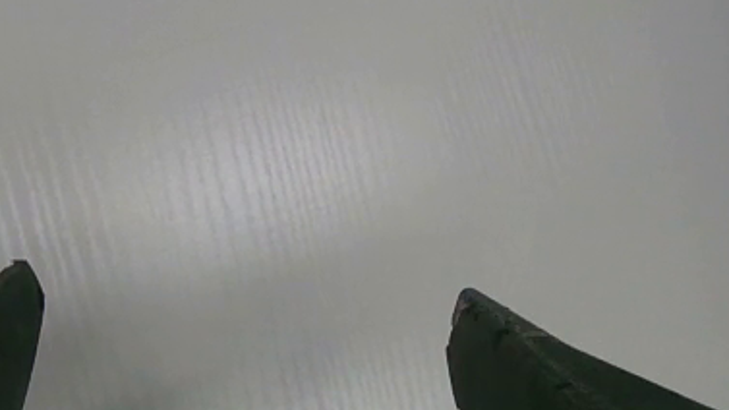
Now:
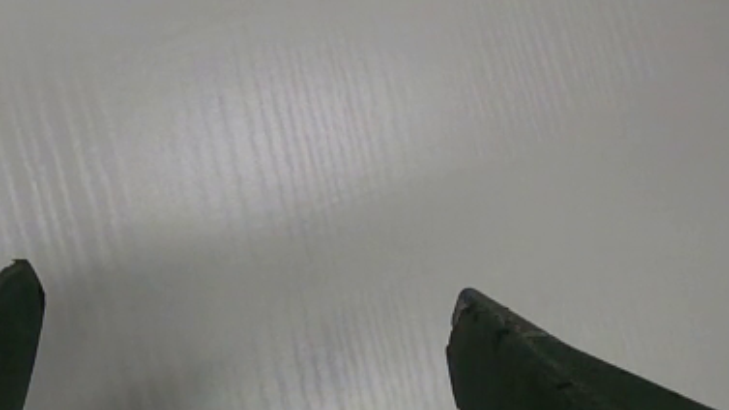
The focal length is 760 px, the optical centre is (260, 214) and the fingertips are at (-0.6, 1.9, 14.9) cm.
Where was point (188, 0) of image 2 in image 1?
[174, 34]
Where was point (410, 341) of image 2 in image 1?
[393, 360]
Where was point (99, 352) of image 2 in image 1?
[89, 364]
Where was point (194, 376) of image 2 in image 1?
[182, 389]
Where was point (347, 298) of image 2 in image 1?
[330, 318]
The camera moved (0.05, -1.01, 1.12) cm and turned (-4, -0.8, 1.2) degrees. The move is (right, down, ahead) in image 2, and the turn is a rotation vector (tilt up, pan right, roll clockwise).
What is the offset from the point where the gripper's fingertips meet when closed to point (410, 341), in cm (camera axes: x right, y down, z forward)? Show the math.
Match in image 1: (393, 360)
Lens distortion: small
Without the rotation = (393, 360) rotated by (4, 0.8, -1.2) degrees = (405, 303)
Parallax in y = 303 - 341 = -38 px
Pixels from centre = 303 - 214 = 89 px
Depth = (focal length × move down - pixels from centre × move ahead) / parallax = (760 × (-1.01) - 89 × 1.12) / (-38) = (-767.6 - 99.68) / (-38) = -867.28 / (-38) = 22.8 cm
Right of the camera = (x - centre x) × depth / focal length = (410 - 260) × 22.8 / 760 = 4.5 cm
Down from the camera = (y - centre y) × depth / focal length = (341 - 214) × 22.8 / 760 = 3.8 cm
From the fingertips = (right, down, depth) - fingertips = (4.5, 3.8, 22.8) - (-0.6, 1.9, 14.9) = (5.1, 1.9, 7.9) cm
Between the fingers? no
